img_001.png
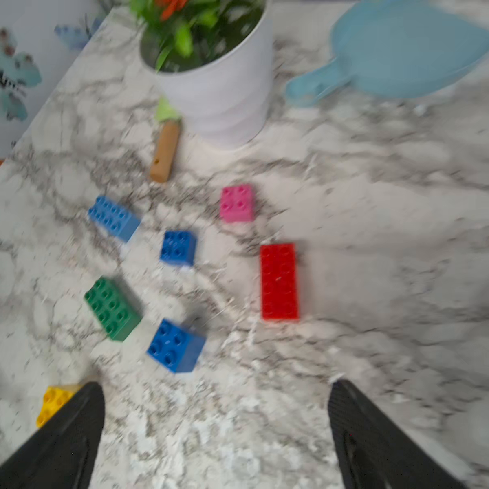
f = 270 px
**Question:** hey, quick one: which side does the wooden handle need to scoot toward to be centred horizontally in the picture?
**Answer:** right

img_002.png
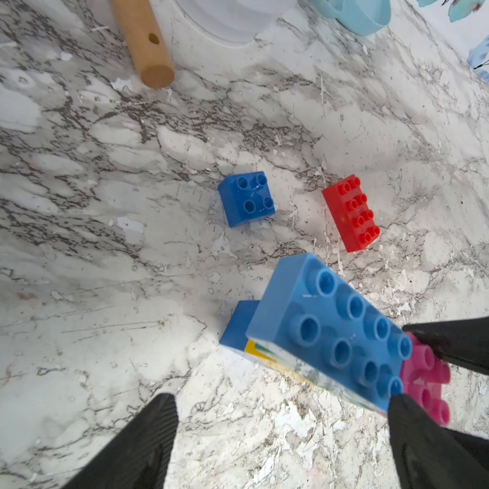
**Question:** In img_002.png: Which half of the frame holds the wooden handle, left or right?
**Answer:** left

